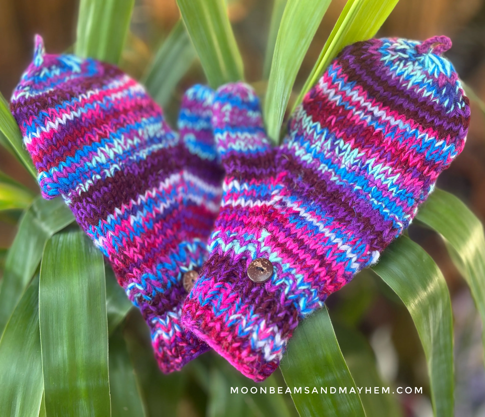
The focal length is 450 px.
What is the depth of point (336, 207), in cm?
27.0
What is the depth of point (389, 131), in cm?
26.4
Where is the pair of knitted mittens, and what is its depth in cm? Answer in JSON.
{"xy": [263, 186], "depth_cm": 29.5}
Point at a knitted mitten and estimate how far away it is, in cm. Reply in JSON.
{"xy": [320, 192], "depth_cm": 27.6}
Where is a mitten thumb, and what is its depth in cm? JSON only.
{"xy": [238, 125], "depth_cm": 31.2}
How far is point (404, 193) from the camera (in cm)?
26.4
